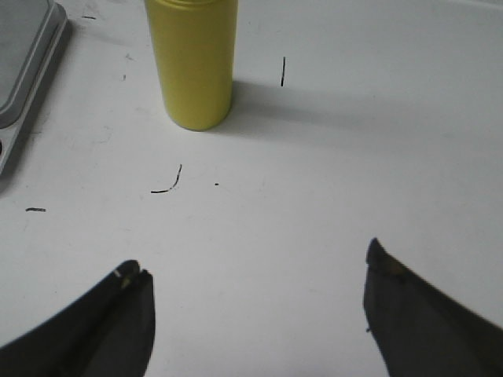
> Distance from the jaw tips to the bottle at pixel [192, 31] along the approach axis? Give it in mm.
173 mm ahead.
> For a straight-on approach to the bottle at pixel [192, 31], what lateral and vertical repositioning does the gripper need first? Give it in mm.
Go 41 mm left and 72 mm up.
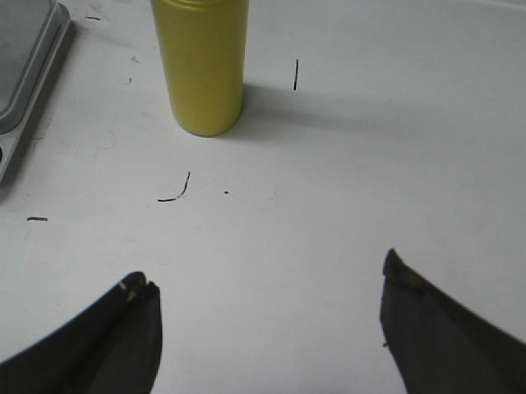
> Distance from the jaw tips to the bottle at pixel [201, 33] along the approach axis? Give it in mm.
173 mm ahead.
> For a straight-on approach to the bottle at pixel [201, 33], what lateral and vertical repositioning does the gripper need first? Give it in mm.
Go 41 mm left and 72 mm up.
